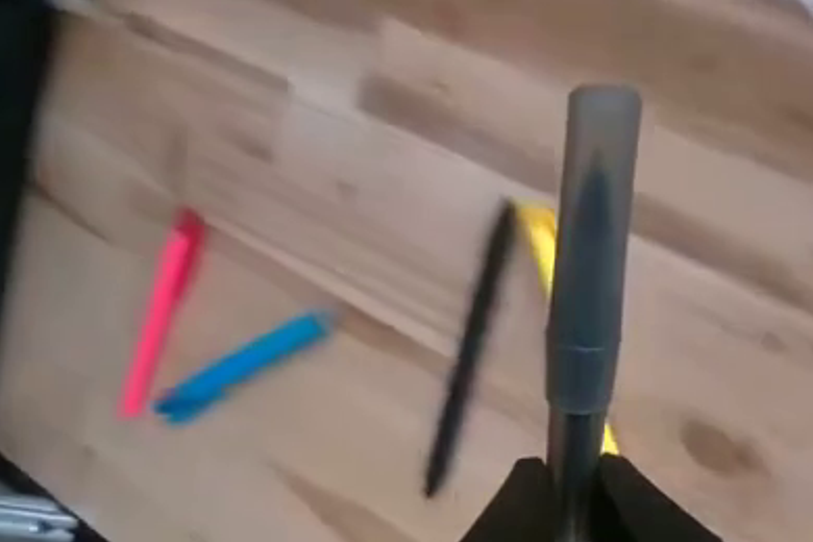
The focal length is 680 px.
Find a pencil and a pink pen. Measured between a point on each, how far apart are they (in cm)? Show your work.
Pencil: pixel (503, 228), depth ≈ 29.8 cm
Pink pen: pixel (188, 230), depth ≈ 37.2 cm
Difference across the image ≈ 17.5 cm
Depth difference = 37.2 − 29.8 = 7.4 cm
Straight-line distance = √(difference across the image² + depth difference²) = √(17.5² + 7.4²) = 19.0 cm
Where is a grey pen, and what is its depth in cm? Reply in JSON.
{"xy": [586, 276], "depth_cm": 9.2}
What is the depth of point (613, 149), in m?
0.088
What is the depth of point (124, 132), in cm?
38.6
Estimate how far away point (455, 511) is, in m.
0.330
